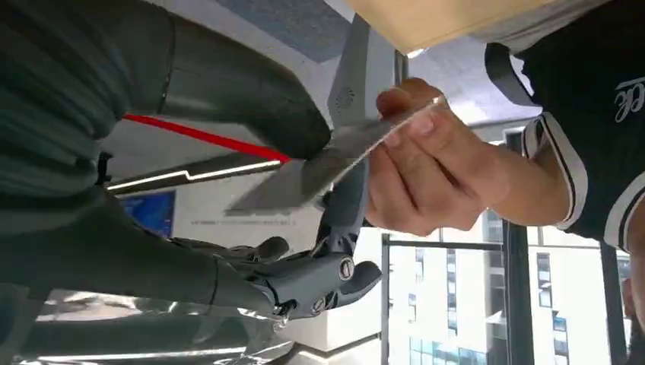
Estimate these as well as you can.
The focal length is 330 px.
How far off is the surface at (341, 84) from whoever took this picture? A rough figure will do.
around 1.39 meters
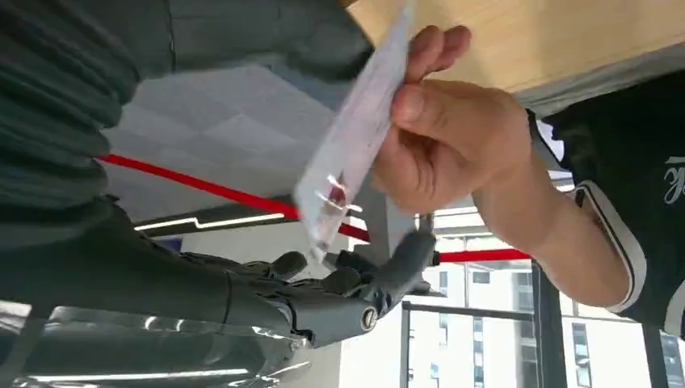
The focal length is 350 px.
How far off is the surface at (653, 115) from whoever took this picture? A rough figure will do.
around 0.61 meters
